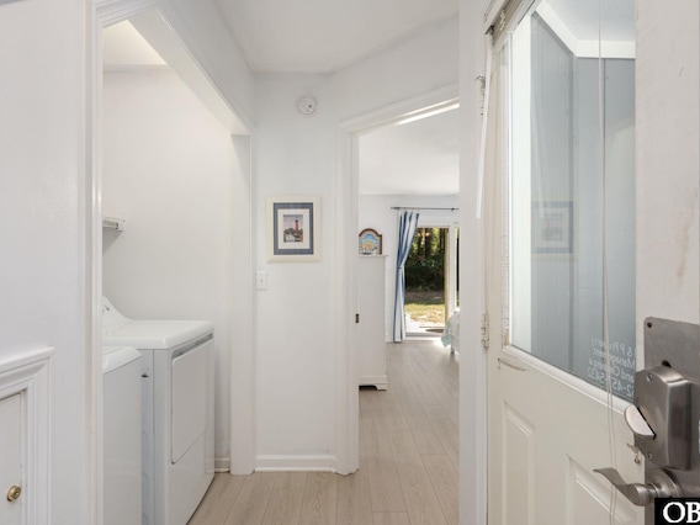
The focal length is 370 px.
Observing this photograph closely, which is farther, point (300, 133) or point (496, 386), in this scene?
point (300, 133)

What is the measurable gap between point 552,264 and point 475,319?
46cm

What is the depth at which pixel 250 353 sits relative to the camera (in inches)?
95.7

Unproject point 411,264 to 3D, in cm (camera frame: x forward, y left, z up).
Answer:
(737, -122, -4)

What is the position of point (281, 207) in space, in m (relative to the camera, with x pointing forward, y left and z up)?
(2.51, 0.46, 0.37)

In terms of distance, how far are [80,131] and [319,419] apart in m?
2.17

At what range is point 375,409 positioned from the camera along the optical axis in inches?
139

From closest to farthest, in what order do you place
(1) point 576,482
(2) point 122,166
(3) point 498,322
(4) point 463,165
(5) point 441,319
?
(1) point 576,482 < (3) point 498,322 < (4) point 463,165 < (2) point 122,166 < (5) point 441,319

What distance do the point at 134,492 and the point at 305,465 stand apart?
1209 millimetres

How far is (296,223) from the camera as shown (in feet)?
8.19

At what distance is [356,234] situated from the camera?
252 cm

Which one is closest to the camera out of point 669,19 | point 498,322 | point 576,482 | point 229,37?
point 669,19

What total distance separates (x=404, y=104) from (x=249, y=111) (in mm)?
1003

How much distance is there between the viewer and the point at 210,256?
2462 millimetres

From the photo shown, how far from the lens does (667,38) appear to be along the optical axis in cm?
48

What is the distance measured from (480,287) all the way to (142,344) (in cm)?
148

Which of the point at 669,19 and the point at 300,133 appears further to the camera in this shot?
the point at 300,133

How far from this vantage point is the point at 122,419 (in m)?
1.41

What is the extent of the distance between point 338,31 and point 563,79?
157 centimetres

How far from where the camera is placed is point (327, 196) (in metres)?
2.51

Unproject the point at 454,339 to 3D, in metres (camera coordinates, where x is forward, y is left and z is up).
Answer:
(5.48, -1.55, -1.14)

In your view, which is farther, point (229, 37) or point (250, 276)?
point (250, 276)

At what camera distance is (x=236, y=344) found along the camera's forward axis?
94.8 inches
